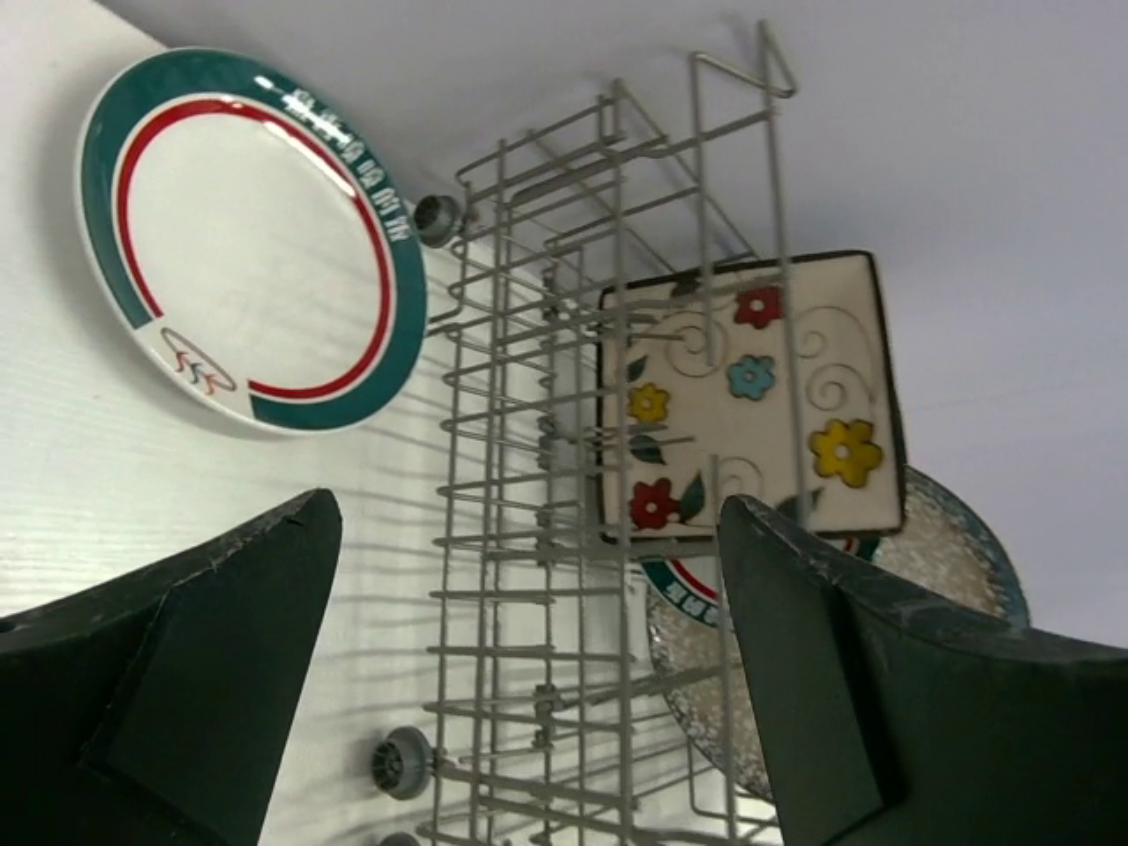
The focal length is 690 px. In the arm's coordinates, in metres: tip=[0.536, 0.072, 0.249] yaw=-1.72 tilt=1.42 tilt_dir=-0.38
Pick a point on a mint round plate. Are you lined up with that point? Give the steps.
Mint round plate: pixel (252, 245)
Spot straight below the gripper: (66, 600)
Error right in the image ~ 0.037 m
Error up in the image ~ 0.188 m
Image right, in the arm's axes = (cos(yaw), sin(yaw)) = (cos(-1.72), sin(-1.72)) = (-0.149, -0.989)
Image up, in the arm's axes = (-sin(yaw), cos(yaw)) = (0.989, -0.149)
Move = error right * image right + error up * image up = 0.037 * (-0.149, -0.989) + 0.188 * (0.989, -0.149) = (0.180, -0.065) m
New position = tip + move = (0.536, 0.072) + (0.180, -0.065) = (0.716, 0.007) m
Length of the move = sqrt(0.180**2 + (-0.065)**2) = 0.191 m
Lined up (within 0.02 m)? 0.191 >= 0.02, so no
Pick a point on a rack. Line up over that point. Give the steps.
Rack: pixel (561, 748)
Spot straight below the gripper: (66, 600)
Error right in the image ~ 0.342 m
Error up in the image ~ -0.059 m
Image right, in the arm's axes = (cos(yaw), sin(yaw)) = (cos(-1.72), sin(-1.72)) = (-0.149, -0.989)
Image up, in the arm's axes = (-sin(yaw), cos(yaw)) = (0.989, -0.149)
Move = error right * image right + error up * image up = 0.342 * (-0.149, -0.989) + (-0.059) * (0.989, -0.149) = (-0.109, -0.329) m
New position = tip + move = (0.536, 0.072) + (-0.109, -0.329) = (0.427, -0.257) m
Length of the move = sqrt((-0.109)**2 + (-0.329)**2) = 0.347 m
Lined up already (within 0.02 m)? 0.347 >= 0.02, so no
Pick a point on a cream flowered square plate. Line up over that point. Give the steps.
Cream flowered square plate: pixel (695, 409)
Spot straight below the gripper: (66, 600)
Error right in the image ~ 0.335 m
Error up in the image ~ 0.177 m
Image right, in the arm's axes = (cos(yaw), sin(yaw)) = (cos(-1.72), sin(-1.72)) = (-0.149, -0.989)
Image up, in the arm's axes = (-sin(yaw), cos(yaw)) = (0.989, -0.149)
Move = error right * image right + error up * image up = 0.335 * (-0.149, -0.989) + 0.177 * (0.989, -0.149) = (0.125, -0.358) m
New position = tip + move = (0.536, 0.072) + (0.125, -0.358) = (0.661, -0.286) m
Length of the move = sqrt(0.125**2 + (-0.358)**2) = 0.379 m
Lined up already (within 0.02 m)? 0.379 >= 0.02, so no
